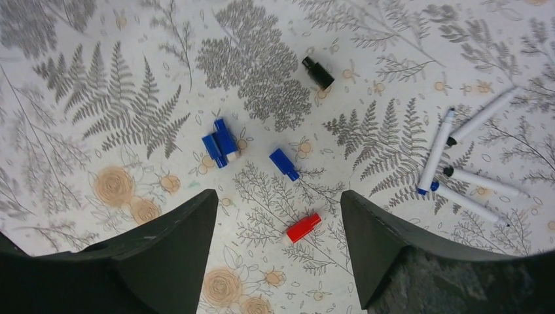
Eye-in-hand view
Which is closer, the white pen @ (427, 178) or the blue cap @ (209, 140), to the gripper fingertips?

the blue cap

Which side of the fingers is the red cap @ (303, 227) on, and how far over?

right: 2.3 cm

How much approach distance remains between the fingertips and the red cap @ (303, 227)?

approx. 4.1 cm

